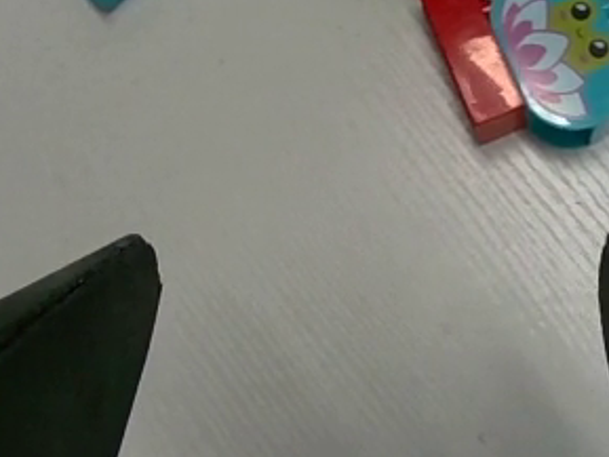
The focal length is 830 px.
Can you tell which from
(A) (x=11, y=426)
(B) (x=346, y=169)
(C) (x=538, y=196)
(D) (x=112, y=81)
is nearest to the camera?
(A) (x=11, y=426)

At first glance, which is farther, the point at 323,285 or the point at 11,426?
the point at 323,285

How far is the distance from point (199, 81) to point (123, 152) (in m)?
0.043

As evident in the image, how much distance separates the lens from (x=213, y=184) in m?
0.338

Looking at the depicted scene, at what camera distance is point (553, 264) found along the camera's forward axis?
296 millimetres

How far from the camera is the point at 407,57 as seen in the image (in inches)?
12.67

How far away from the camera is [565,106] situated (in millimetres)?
271

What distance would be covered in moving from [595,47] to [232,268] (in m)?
0.160

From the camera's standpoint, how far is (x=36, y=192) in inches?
14.17

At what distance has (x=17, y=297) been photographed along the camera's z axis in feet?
0.391

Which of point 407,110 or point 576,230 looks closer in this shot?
point 576,230

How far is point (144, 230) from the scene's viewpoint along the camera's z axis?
344 mm

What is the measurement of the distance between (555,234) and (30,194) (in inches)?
8.50

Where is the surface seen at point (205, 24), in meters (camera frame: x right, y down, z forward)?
(-0.041, -0.086, 0.349)

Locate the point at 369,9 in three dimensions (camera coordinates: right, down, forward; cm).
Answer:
(2.7, -8.9, 32.9)

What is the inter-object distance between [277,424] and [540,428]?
3.83 inches

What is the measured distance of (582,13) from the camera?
0.897 ft

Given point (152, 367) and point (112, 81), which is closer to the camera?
point (152, 367)

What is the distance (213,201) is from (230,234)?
16 mm

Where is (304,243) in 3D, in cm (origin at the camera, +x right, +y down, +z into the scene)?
(0.1, 0.5, 32.4)

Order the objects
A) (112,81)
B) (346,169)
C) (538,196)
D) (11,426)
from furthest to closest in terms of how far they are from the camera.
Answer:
(112,81) > (346,169) > (538,196) > (11,426)

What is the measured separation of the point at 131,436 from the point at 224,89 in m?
0.141

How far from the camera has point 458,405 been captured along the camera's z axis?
0.984ft
